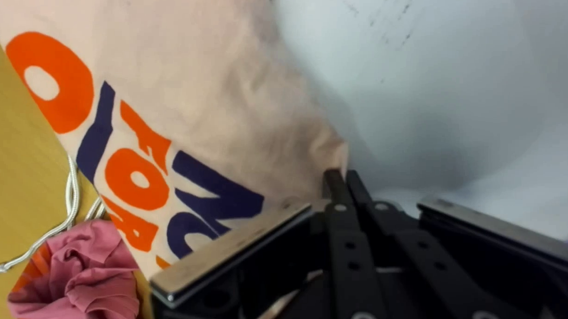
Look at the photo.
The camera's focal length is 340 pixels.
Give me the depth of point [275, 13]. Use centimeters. It's 16.1 cm away.
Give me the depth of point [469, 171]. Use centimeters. It's 16.3 cm away.
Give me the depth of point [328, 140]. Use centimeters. It's 16.2 cm away.
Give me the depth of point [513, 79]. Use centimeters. It's 15.2 cm away.
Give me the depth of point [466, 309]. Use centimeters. It's 7.2 cm away.
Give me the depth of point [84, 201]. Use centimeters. It's 37.9 cm away.
